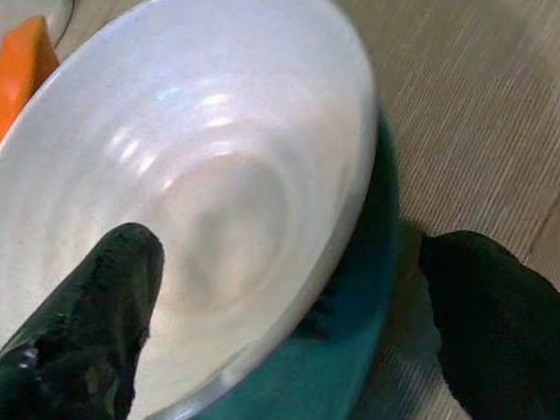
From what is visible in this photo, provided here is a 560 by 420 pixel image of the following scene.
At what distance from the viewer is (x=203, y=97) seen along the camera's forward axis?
178mm

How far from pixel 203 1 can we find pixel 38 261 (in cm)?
11.8

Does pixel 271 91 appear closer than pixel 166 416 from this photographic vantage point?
No

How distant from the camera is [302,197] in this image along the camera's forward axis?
0.14 meters

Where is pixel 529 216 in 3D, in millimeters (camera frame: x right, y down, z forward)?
(65, 2, 121)

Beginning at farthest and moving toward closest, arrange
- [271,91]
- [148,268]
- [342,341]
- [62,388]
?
[271,91] → [342,341] → [148,268] → [62,388]

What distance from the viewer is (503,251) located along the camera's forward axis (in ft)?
0.27

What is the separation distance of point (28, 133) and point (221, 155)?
77 mm

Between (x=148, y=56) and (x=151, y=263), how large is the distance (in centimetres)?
11.1

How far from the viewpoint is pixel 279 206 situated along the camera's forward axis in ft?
0.50

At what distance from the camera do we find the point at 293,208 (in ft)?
0.48

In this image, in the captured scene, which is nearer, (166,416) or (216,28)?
(166,416)

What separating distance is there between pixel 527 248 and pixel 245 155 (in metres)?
0.10

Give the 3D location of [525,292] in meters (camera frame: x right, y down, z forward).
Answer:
(0.039, 0.013, 0.073)

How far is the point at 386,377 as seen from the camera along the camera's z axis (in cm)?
11.8

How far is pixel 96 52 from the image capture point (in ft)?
0.56

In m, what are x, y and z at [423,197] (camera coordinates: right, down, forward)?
(0.044, -0.004, 0.139)

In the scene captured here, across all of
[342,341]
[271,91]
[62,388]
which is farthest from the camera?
[271,91]

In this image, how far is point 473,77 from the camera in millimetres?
147

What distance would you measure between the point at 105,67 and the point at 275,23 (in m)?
0.07

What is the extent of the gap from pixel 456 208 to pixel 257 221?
0.208 feet

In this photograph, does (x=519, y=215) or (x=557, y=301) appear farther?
(x=519, y=215)

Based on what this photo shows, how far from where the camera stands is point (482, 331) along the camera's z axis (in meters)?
0.08
